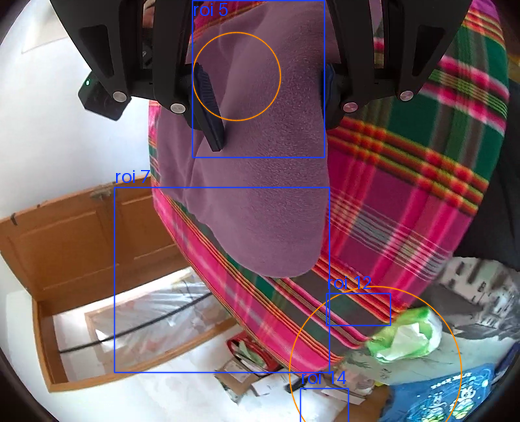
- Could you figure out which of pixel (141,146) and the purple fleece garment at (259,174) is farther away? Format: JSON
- {"estimate": "pixel (141,146)"}
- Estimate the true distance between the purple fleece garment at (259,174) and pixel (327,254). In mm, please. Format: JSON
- {"estimate_mm": 125}
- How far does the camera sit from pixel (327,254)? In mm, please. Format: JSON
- {"estimate_mm": 188}
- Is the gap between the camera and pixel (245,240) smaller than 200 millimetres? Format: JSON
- {"estimate": true}
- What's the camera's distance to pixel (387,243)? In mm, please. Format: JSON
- {"estimate_mm": 140}
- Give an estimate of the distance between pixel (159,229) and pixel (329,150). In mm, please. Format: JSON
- {"estimate_mm": 1466}
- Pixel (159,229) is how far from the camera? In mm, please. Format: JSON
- {"estimate_mm": 1352}
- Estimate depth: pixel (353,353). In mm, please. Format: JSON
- {"estimate_mm": 316}
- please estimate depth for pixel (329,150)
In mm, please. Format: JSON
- {"estimate_mm": 163}
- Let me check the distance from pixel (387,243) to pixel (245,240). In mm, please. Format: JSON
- {"estimate_mm": 116}
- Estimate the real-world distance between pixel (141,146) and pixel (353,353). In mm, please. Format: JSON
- {"estimate_mm": 1554}
